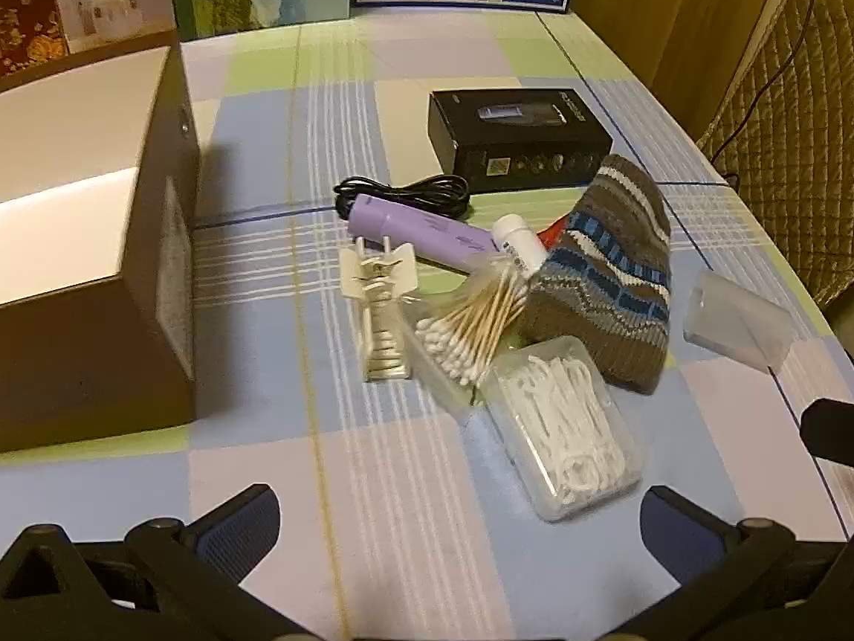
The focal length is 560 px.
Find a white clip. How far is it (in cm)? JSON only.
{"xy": [372, 277], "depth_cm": 29.3}
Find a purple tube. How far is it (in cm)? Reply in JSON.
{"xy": [443, 240], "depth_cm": 34.9}
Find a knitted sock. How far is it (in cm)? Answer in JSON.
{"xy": [600, 287], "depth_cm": 32.1}
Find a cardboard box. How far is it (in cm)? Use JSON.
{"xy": [38, 210], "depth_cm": 34.3}
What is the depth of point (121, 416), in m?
0.25
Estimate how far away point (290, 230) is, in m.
0.36
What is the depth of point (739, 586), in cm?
7.0
